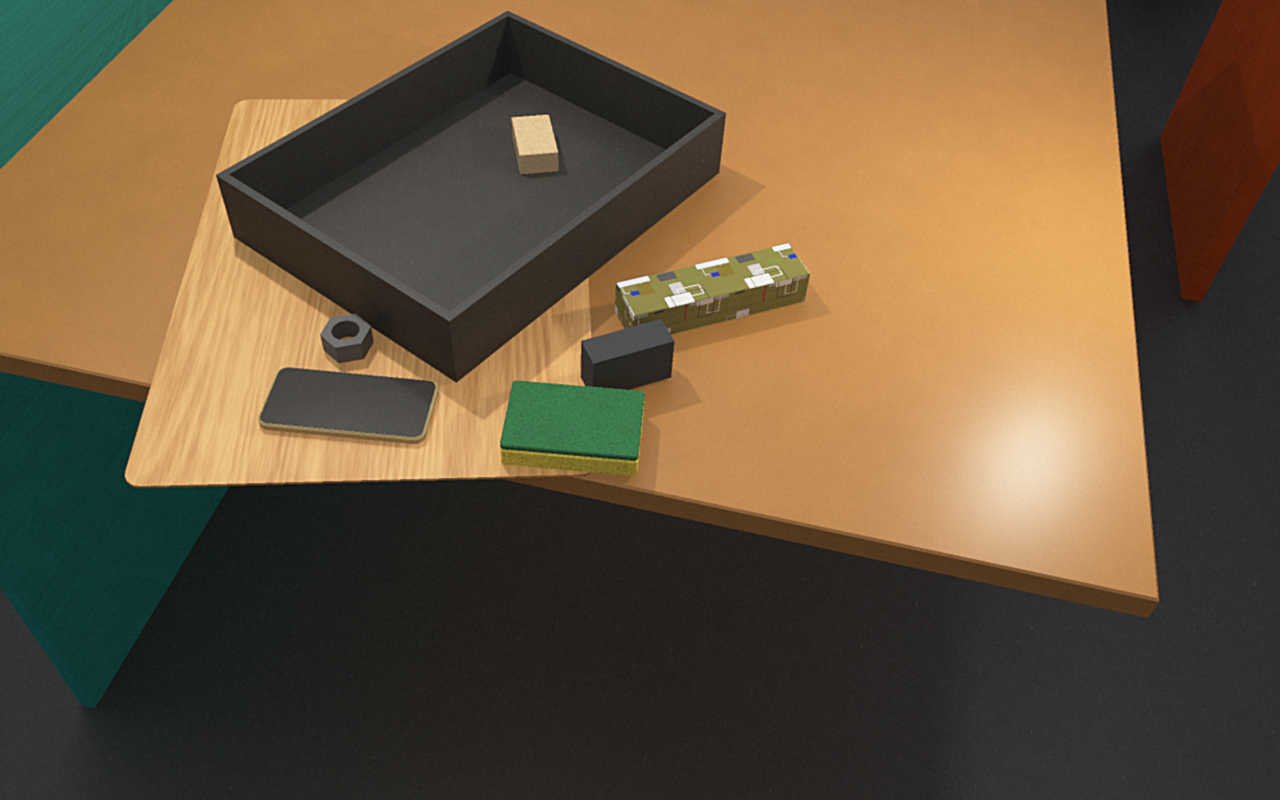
Where along the depth axis is the sponge seen at (x=573, y=428), counting from the camera, in mm?
=> 929
Estimate, in the real 3D scene, the distance from the phone seen at (x=349, y=405) to the box seen at (x=534, y=144). I need it in mm.
=> 377
What distance is there between the block seen at (x=628, y=357) and the sponge seen at (x=573, y=428), in mm?
=> 83
